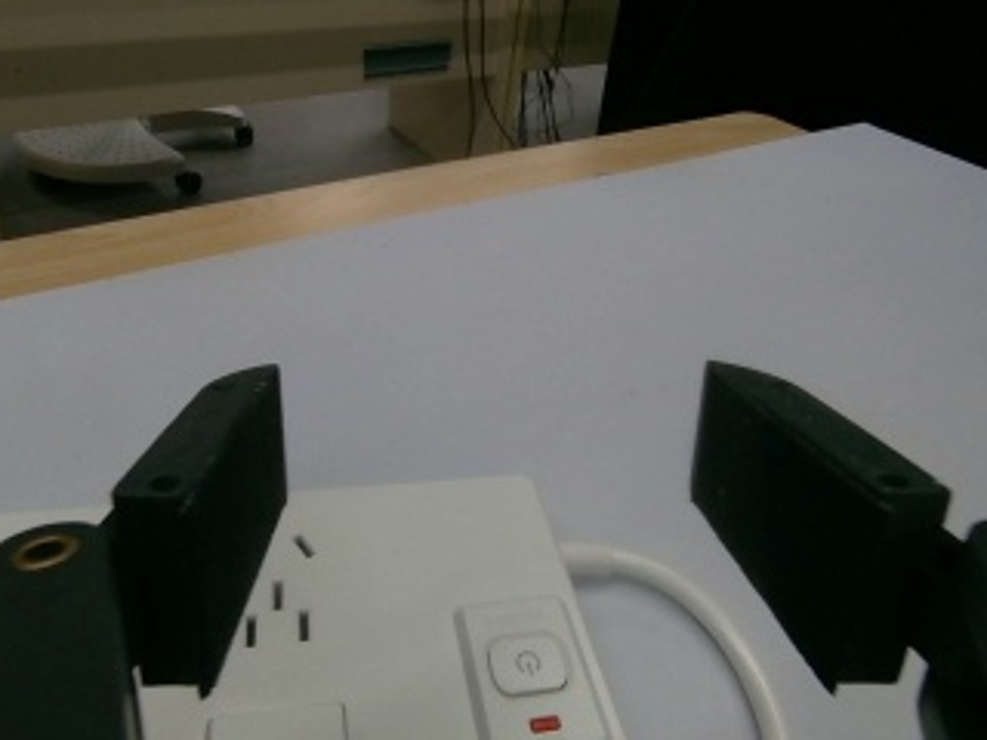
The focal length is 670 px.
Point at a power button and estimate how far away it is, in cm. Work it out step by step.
Pixel: (525, 655)
Edge pixels: (492, 668), (566, 660)
Span in the image = √((566 - 492)² + (668 - 660)²) = 74 px
Physical span ≈ 1.8 cm
Distance from the camera = focal length × physical span / span in the image = 670 × 1.8 / 74 = 16.3 cm
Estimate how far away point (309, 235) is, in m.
0.360
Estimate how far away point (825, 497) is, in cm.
7.4
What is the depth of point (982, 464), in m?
0.256
